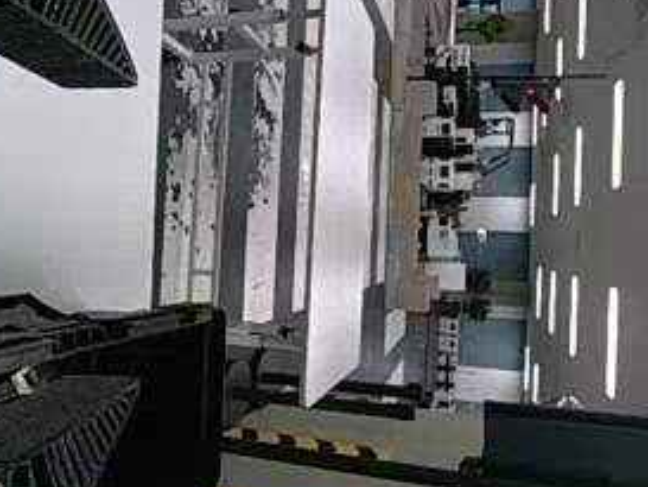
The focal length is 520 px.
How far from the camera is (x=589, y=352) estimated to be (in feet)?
22.476

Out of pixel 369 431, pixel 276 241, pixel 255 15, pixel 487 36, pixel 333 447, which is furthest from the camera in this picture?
pixel 487 36

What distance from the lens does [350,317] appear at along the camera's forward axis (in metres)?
1.647

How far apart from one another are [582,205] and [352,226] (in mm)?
7166

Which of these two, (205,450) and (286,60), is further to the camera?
(286,60)

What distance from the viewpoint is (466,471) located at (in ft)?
4.773

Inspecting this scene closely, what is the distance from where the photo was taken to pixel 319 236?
50.93 inches

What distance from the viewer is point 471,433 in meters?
2.606

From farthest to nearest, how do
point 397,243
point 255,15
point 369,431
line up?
point 397,243 > point 369,431 > point 255,15

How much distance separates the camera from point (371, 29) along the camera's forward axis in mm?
1768

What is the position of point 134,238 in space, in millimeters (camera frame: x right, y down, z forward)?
(-218, -6, 592)

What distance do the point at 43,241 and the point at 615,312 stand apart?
6.424 meters

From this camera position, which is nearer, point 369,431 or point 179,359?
point 179,359

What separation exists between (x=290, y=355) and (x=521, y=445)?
1.938 meters

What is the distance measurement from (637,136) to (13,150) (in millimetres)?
6088

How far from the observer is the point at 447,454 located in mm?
2393

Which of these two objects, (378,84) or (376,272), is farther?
(376,272)

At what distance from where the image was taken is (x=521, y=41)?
34.199 ft

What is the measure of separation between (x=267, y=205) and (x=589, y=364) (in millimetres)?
5804

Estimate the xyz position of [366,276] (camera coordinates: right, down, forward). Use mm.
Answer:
(463, 357, 5622)

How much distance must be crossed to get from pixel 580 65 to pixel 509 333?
6128mm

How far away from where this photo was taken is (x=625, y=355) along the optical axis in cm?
535.4

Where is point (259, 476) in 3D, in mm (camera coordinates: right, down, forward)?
(-295, 1071, 2400)
